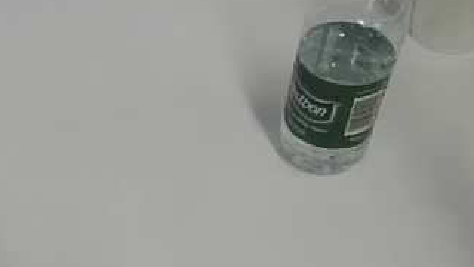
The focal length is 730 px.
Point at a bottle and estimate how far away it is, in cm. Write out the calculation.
Position in the image: (359, 12)
Edges: (306, 16), (398, 48)
Size in the image = √((398 − 306)² + (48 − 16)²) = 97 px
Physical size ≈ 5.4 cm
Distance from the camera = focal length × physical size ÷ size in the image = 730 × 5.4 ÷ 97 = 40.6 cm
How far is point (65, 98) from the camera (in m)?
0.52
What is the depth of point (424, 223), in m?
0.45
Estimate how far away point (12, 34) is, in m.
0.56
